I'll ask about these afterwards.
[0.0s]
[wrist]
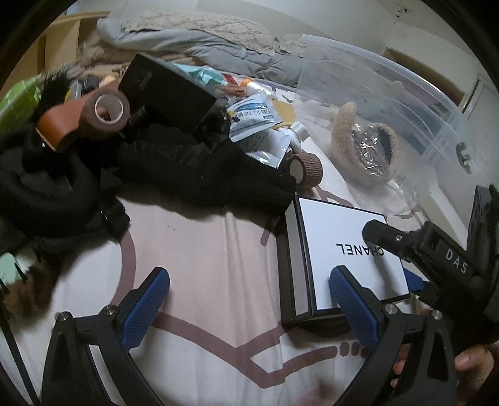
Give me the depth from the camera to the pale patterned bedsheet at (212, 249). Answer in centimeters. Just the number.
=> 14.3
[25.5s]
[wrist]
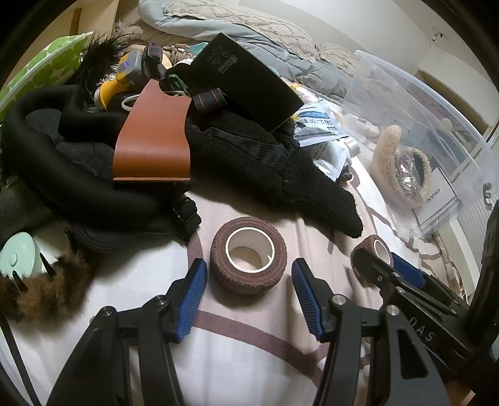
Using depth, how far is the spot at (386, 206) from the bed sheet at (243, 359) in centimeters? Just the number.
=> 29.2
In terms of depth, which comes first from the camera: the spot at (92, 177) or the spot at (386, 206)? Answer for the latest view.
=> spot at (92, 177)
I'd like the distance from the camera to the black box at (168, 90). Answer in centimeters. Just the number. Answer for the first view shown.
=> 13.1
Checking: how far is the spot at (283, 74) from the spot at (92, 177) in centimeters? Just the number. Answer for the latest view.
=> 74.7
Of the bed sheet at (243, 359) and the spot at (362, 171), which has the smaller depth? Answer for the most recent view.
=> bed sheet at (243, 359)
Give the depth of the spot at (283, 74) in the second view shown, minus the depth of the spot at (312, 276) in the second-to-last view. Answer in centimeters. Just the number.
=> 46.7
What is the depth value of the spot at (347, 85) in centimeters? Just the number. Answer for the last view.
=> 60.6
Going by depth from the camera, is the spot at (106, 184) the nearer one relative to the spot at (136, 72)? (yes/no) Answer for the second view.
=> yes
